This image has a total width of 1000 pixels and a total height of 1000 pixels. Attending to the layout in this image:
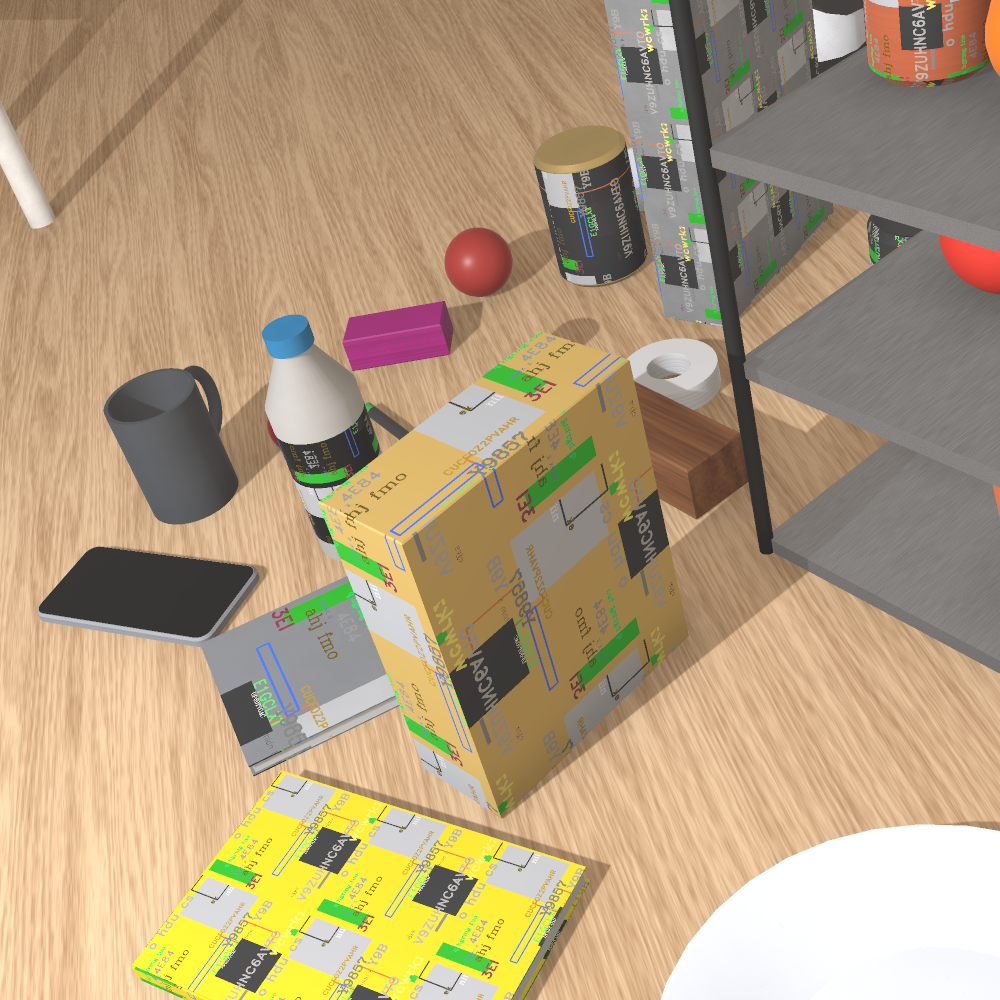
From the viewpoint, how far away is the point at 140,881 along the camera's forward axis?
2.637ft

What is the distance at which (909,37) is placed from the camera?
704 mm

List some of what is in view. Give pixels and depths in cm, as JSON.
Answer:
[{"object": "box", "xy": [514, 566], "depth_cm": 71.9}, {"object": "ball", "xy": [478, 262], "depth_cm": 117.4}]

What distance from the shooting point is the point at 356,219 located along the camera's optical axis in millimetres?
1384

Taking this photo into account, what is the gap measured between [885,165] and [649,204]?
0.40 meters

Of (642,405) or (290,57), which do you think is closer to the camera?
(642,405)

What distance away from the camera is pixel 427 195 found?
138.8 centimetres

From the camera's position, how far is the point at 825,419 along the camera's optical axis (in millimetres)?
979

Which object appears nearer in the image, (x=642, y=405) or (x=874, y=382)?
(x=874, y=382)

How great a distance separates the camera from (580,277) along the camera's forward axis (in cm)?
117.8

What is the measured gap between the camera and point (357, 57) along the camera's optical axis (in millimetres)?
1721

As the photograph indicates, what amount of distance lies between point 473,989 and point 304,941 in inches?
3.82

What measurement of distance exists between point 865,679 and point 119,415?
0.56 meters

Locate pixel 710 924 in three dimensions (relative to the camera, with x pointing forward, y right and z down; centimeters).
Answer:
(66.9, 9.7, 19.6)

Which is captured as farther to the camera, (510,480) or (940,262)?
(940,262)

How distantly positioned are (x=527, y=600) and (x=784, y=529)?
0.736ft

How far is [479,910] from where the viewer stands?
72.1 centimetres

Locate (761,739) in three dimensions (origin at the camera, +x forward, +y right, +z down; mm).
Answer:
(779, 140, 128)
